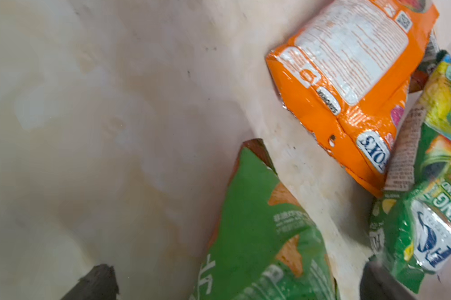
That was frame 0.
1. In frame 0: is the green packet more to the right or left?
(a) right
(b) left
a
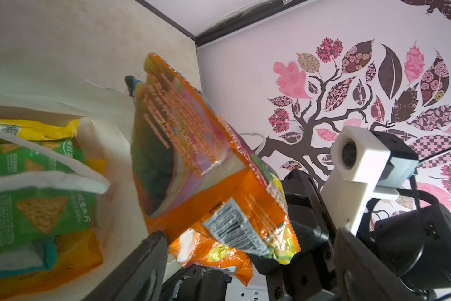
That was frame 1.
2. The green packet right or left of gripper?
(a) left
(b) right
a
